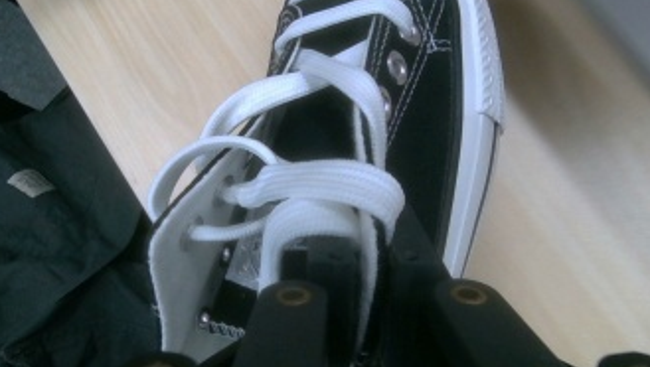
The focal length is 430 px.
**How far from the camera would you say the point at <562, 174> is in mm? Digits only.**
236

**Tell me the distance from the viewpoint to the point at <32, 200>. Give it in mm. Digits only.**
380

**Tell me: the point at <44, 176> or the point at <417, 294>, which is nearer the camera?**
point at <417, 294>

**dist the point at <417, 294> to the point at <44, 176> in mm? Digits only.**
434

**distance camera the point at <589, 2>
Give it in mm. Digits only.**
229

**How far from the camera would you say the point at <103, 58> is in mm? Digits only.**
301

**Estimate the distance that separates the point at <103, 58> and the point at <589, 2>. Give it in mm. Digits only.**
304

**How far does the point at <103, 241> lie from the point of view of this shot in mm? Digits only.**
373

